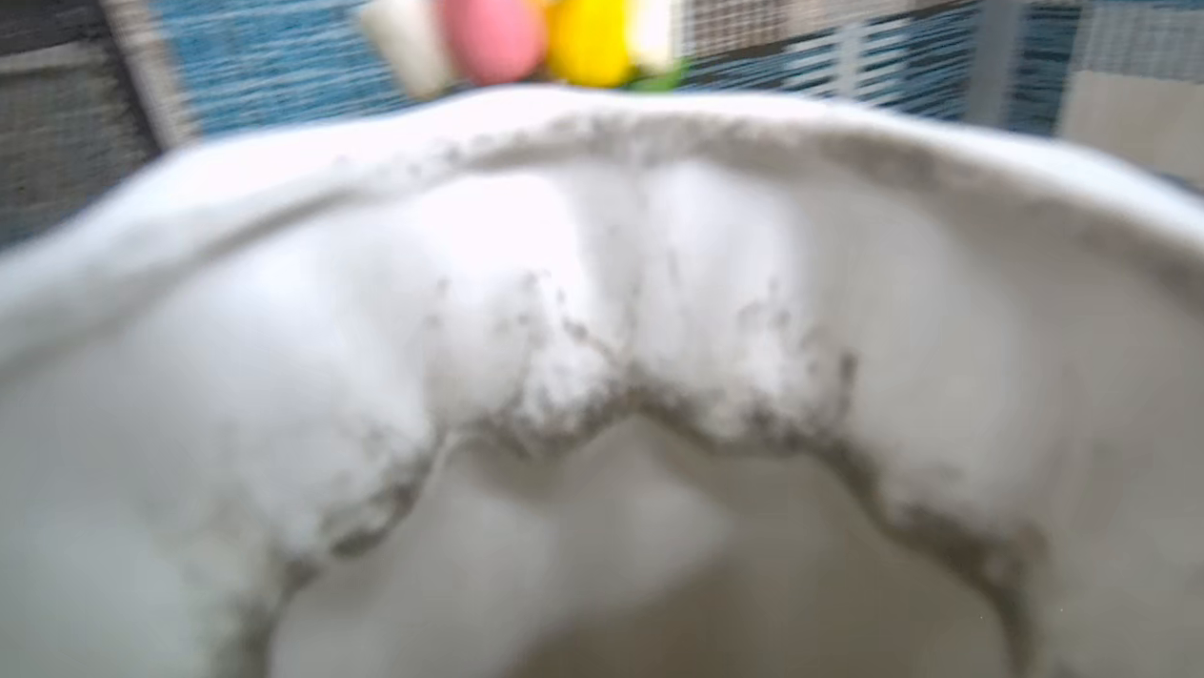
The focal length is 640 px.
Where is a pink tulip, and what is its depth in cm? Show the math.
Position in the image: (491, 18)
Opposite edges: (443, 28), (534, 5)
Size in pixels = √((534 - 443)² + (28 - 5)²) = 94 px
True size ≈ 3.5 cm
Depth = focal length · true size / size in pixels = 640 · 3.5 / 94 = 23.8 cm
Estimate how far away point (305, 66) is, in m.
0.370
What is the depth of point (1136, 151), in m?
0.672
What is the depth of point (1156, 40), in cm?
62.7
